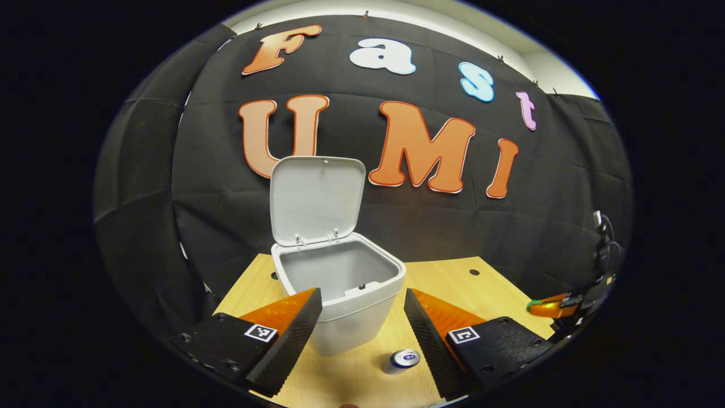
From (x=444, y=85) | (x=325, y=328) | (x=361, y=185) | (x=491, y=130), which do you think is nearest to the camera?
(x=325, y=328)

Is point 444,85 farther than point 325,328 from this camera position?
Yes

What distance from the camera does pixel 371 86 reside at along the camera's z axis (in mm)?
458

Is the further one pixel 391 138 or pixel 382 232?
pixel 382 232

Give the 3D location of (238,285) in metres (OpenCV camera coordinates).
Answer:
(-0.468, 0.326, 0.508)

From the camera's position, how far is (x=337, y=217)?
0.425 m

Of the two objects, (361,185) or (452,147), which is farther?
(452,147)

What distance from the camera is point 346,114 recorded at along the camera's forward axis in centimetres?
48.3

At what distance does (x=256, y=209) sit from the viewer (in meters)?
0.595

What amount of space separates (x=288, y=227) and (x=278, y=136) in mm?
354

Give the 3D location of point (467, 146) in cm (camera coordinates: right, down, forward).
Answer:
(39.6, -26.9, 56.6)

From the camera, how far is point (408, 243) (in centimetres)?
71.8

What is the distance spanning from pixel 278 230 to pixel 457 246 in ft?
2.502

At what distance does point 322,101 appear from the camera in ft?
1.469

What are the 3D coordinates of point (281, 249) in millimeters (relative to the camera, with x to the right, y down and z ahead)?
(-175, 98, 356)

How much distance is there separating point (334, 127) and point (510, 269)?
121.3cm

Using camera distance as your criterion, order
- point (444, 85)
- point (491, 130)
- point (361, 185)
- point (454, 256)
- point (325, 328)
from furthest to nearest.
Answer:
1. point (454, 256)
2. point (491, 130)
3. point (444, 85)
4. point (361, 185)
5. point (325, 328)

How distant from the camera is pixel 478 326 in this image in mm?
64

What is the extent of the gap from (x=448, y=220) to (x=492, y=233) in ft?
1.090

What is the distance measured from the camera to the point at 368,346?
0.345 meters

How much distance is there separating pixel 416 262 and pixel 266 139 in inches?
32.70

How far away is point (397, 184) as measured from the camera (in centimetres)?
59.1

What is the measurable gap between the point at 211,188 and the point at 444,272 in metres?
1.029
